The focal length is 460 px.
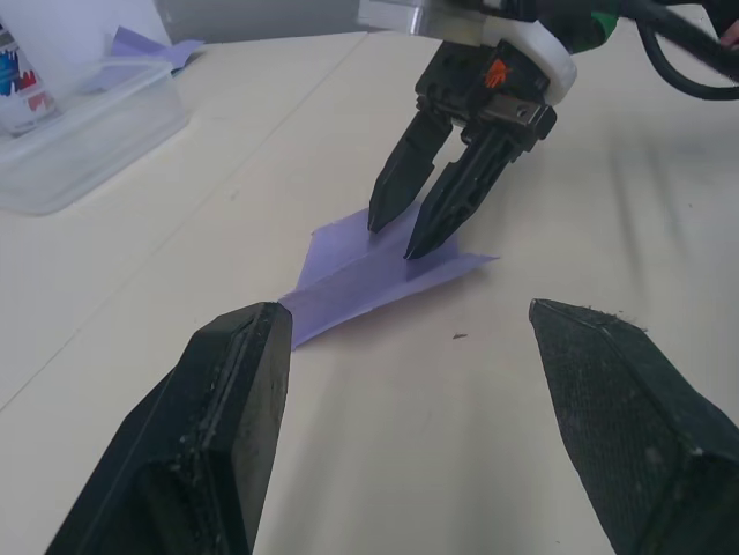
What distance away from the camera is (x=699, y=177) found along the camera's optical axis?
27.7 centimetres

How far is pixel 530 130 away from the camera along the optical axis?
0.631 feet

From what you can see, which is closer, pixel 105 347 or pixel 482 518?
pixel 482 518

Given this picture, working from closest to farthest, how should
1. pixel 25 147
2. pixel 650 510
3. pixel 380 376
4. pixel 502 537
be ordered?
pixel 650 510 → pixel 502 537 → pixel 380 376 → pixel 25 147

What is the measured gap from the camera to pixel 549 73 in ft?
0.625

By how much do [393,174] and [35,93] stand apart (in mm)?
491

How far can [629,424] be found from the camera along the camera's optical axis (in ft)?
0.215

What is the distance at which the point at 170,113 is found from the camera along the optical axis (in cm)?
45.8

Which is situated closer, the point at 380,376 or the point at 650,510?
the point at 650,510

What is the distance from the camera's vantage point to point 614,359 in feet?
0.229

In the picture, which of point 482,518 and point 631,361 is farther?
point 482,518

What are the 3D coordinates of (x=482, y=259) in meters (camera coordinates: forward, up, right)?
(0.247, 0.009, 0.061)

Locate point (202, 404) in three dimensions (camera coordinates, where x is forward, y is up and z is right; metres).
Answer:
(0.061, -0.017, -0.022)

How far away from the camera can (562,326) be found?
8.8cm

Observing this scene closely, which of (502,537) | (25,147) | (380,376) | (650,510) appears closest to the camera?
(650,510)

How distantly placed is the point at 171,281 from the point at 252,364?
25.0 centimetres

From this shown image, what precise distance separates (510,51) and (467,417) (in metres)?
0.155

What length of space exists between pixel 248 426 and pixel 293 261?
0.214 meters

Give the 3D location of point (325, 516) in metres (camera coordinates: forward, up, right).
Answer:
(0.169, -0.089, -0.017)

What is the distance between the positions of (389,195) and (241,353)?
0.629 feet

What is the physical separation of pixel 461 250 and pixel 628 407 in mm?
194

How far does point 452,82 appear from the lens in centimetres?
20.7

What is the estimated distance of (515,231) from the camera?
26.6 centimetres
